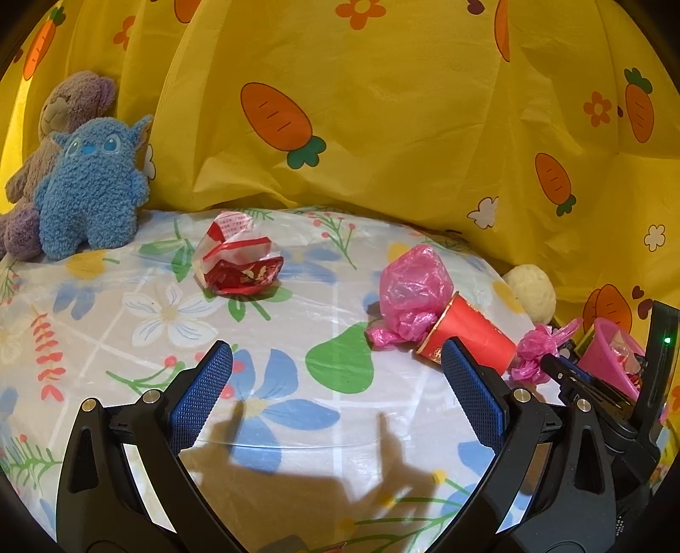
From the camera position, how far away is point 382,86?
0.918ft

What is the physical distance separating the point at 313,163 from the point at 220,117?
163 mm

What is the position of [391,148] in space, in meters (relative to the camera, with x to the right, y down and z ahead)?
(0.076, -0.171, 0.328)

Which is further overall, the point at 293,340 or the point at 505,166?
the point at 505,166

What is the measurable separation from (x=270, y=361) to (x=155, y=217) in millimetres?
287

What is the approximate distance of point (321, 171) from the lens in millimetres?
385

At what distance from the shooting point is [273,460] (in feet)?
0.426

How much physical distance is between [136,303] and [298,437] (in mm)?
198

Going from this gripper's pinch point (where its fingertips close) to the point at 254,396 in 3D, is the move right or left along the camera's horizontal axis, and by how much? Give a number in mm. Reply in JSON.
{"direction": "left", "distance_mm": 60}

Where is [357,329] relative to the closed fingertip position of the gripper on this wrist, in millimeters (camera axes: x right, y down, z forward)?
(21, 22, 119)

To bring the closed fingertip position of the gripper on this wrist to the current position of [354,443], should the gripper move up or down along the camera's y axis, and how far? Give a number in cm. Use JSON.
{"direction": "down", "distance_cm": 8.6}

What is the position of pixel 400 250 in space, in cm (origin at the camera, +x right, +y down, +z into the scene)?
(9.6, -3.1, 38.1)

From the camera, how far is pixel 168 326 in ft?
0.638

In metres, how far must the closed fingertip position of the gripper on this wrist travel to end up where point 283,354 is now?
0.094

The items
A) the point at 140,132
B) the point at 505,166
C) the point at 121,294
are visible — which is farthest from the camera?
the point at 505,166

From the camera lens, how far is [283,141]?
0.363 meters

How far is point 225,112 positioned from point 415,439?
16.94 inches

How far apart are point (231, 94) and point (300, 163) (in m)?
0.158

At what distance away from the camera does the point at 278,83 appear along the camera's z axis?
30.2 centimetres

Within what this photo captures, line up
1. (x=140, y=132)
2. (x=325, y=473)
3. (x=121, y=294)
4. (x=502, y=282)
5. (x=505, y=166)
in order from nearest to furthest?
(x=325, y=473), (x=121, y=294), (x=140, y=132), (x=505, y=166), (x=502, y=282)

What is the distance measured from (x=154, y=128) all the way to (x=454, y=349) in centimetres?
40.6

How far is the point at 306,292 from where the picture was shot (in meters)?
0.278

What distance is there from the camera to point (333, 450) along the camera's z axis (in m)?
0.145

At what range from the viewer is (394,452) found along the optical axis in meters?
0.149

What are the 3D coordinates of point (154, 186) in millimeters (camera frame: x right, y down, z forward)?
(-266, -124, 297)

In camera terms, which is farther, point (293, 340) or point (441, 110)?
point (441, 110)

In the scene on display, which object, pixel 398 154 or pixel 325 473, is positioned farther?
pixel 398 154
